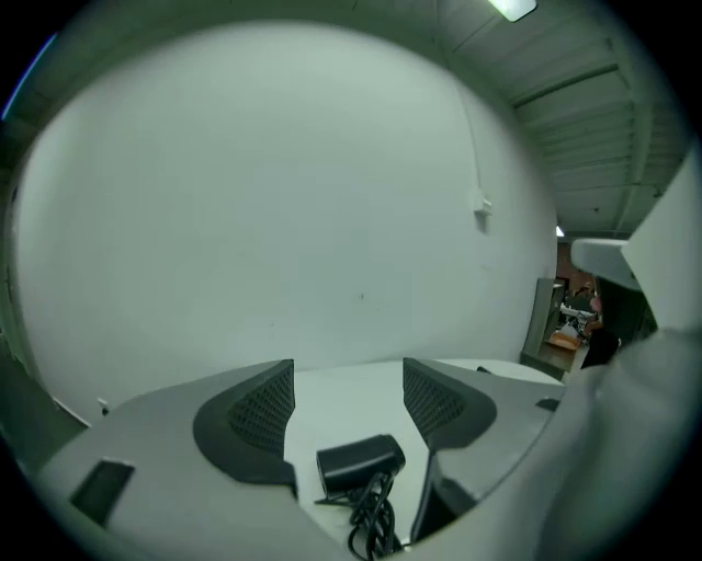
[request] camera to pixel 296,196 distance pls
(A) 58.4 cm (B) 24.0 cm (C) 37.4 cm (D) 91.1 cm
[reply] C
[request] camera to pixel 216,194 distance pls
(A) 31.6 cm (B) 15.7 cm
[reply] A
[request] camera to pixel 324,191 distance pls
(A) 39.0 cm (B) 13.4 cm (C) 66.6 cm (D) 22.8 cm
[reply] A
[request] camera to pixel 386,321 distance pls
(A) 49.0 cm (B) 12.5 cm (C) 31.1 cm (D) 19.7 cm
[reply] A
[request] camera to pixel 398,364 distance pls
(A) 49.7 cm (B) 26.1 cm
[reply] A
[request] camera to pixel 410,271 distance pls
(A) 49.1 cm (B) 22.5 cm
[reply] A
